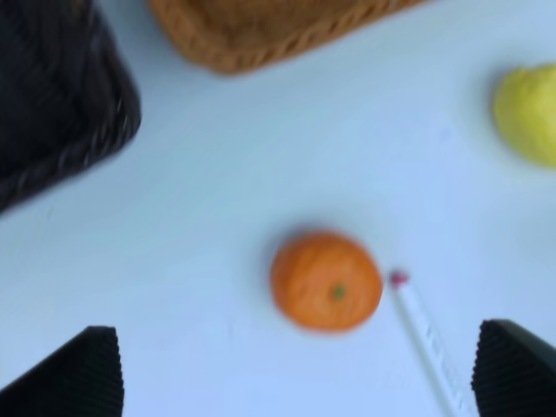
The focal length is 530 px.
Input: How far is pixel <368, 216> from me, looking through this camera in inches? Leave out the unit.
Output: 15.3
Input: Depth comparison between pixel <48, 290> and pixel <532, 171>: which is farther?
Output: pixel <532, 171>
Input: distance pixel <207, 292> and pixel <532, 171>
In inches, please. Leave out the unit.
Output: 10.4
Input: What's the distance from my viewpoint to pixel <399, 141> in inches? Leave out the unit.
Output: 15.3
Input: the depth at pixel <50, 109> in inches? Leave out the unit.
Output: 13.3
